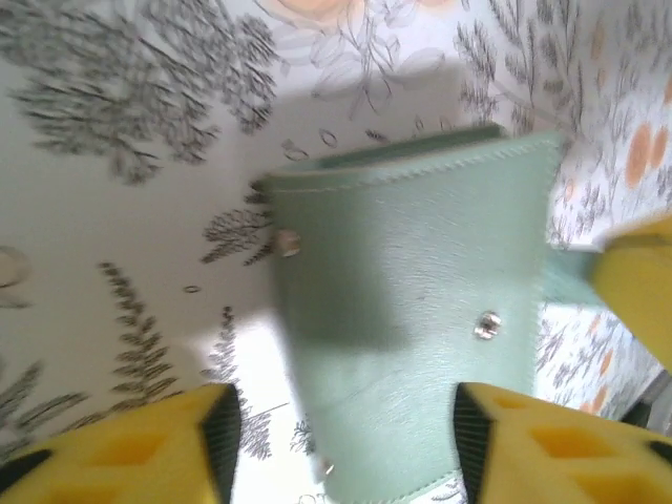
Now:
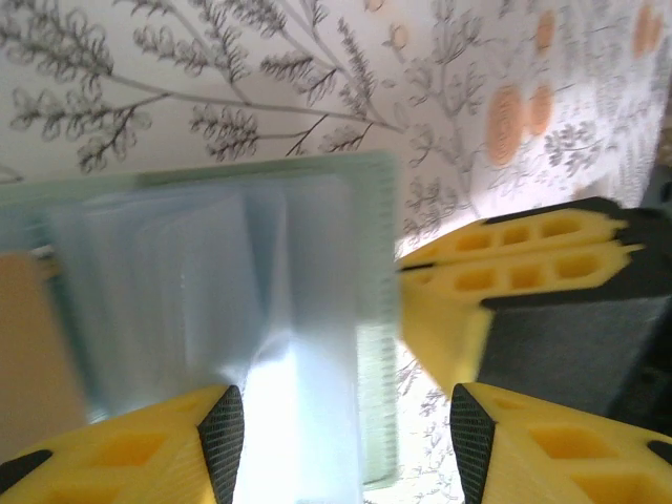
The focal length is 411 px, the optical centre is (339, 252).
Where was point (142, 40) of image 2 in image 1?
[508, 60]
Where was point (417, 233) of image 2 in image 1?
[582, 225]
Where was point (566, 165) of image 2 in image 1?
[666, 198]
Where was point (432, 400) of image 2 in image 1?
[562, 371]
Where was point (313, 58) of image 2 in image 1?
[563, 84]
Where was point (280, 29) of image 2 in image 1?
[555, 64]
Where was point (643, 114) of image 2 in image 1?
out of view
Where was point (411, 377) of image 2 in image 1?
[556, 343]
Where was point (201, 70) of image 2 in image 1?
[522, 82]
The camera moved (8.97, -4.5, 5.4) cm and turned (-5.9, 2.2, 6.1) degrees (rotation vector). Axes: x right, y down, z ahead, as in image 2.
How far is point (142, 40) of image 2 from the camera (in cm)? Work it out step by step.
Match in image 1: (508, 60)
Lens distortion: small
Without the rotation = (508, 60) rotated by (5.9, -2.2, -6.1) degrees = (475, -8)
Shift in x = 475 - 142 = 333 px
Pixels from centre = 475 - 339 = 136 px
Depth = (focal length * move right - pixels from centre * move ahead) / shift = (411 * 8.97 - 136 * 5.4) / 333 = (3686.67 - 734.4) / 333 = 2952.27 / 333 = 8.9 cm
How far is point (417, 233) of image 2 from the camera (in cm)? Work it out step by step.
Match in image 1: (582, 225)
Lens distortion: small
Without the rotation = (582, 225) rotated by (5.9, -2.2, -6.1) degrees = (558, 158)
Shift in x = 558 - 417 = 141 px
Pixels from centre = 558 - 339 = 219 px
Depth = (focal length * move right - pixels from centre * move ahead) / shift = (411 * 8.97 - 219 * 5.4) / 141 = (3686.67 - 1182.6) / 141 = 2504.07 / 141 = 17.8 cm
